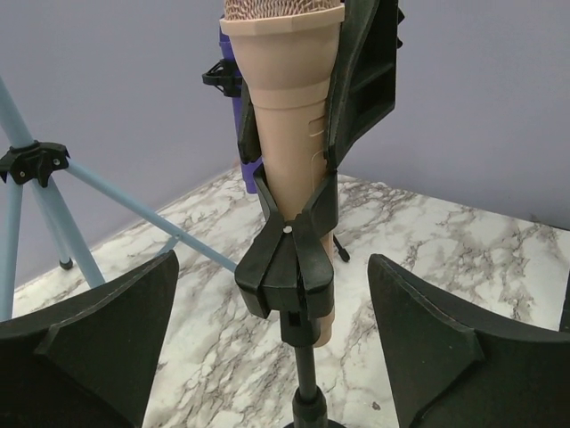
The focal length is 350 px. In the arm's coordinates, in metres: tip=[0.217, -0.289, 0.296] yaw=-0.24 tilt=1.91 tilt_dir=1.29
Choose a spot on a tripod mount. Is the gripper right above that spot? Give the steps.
Tripod mount: pixel (283, 274)
Spot straight below the gripper: (272, 262)
Offset right in the image: about 0.005 m
Offset up in the image: about -0.011 m
Image right, in the arm's axes = (cos(yaw), sin(yaw)) = (cos(-0.24), sin(-0.24)) = (0.971, -0.238)
Image up, in the arm's axes = (-sin(yaw), cos(yaw)) = (0.238, 0.971)
Move = offset right * image right + offset up * image up = 0.005 * (0.971, -0.238) + (-0.011) * (0.238, 0.971) = (0.002, -0.012) m
Goal = tip + move = (0.217, -0.289) + (0.002, -0.012) = (0.219, -0.301) m
Distance to move = sqrt(0.002^2 + (-0.012)^2) = 0.012 m
Lined up (within 0.02 m)? 0.012 < 0.02, so yes
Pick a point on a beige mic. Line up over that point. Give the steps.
Beige mic: pixel (283, 39)
Spot straight below the gripper: (272, 262)
Offset right in the image: about 0.013 m
Offset up in the image: about 0.024 m
Image right, in the arm's axes = (cos(yaw), sin(yaw)) = (cos(-0.24), sin(-0.24)) = (0.971, -0.238)
Image up, in the arm's axes = (-sin(yaw), cos(yaw)) = (0.238, 0.971)
Move = offset right * image right + offset up * image up = 0.013 * (0.971, -0.238) + 0.024 * (0.238, 0.971) = (0.018, 0.020) m
Goal = tip + move = (0.217, -0.289) + (0.018, 0.020) = (0.235, -0.269) m
Distance to move = sqrt(0.018^2 + 0.020^2) = 0.027 m
Lined up before moving (within 0.02 m)? 0.027 >= 0.02, so no
